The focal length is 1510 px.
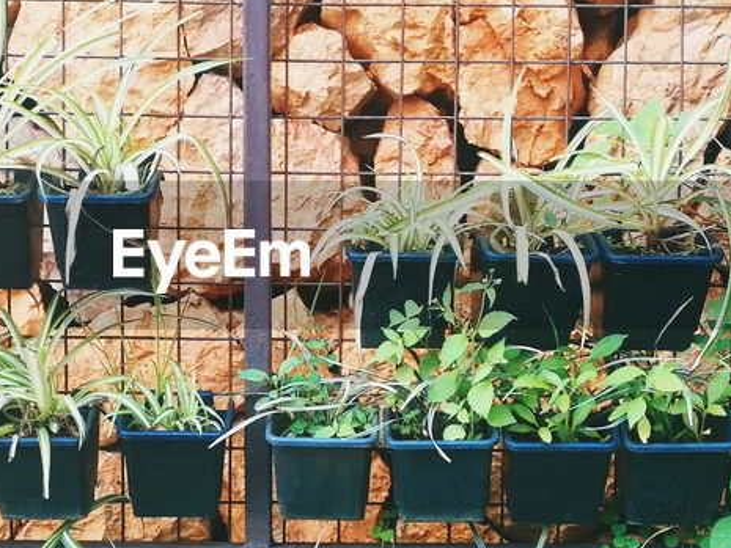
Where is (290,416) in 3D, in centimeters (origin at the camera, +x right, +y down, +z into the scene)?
(-11, 21, 222)

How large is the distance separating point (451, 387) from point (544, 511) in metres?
0.25

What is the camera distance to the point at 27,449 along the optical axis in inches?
84.7

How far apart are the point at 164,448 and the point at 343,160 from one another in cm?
75

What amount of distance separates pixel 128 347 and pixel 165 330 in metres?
0.09

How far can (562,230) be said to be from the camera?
6.87 ft

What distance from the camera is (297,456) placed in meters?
2.13

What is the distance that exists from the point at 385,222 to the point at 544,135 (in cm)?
69

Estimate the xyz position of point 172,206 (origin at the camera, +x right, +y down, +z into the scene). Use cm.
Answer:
(-34, -12, 266)

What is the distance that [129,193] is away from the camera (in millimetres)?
2077

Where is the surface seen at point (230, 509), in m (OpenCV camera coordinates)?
(-0.25, 0.44, 2.80)

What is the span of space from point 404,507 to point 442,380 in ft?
0.69

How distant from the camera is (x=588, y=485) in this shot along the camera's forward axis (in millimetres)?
2147

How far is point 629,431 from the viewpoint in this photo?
215 cm

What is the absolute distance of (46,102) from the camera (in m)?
2.19

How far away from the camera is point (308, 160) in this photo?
107 inches

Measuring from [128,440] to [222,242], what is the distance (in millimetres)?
361

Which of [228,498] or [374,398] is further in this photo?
[228,498]

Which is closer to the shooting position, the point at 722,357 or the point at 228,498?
the point at 722,357

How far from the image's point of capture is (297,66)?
2.73 metres
